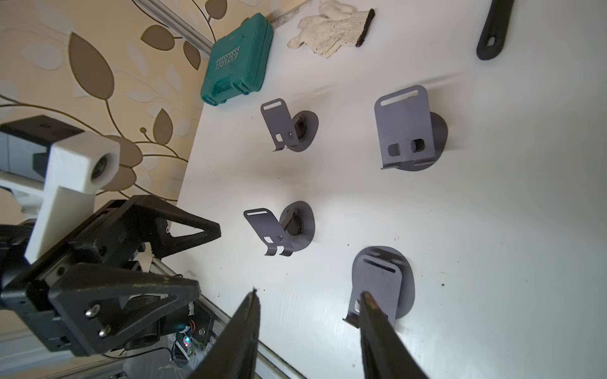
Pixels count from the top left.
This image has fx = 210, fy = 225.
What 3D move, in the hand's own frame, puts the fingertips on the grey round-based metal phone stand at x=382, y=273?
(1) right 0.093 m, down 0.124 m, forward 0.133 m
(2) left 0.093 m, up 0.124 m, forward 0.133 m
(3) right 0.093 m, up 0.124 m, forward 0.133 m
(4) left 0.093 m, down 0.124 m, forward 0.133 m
1
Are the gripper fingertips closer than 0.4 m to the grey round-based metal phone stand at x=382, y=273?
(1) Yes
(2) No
1
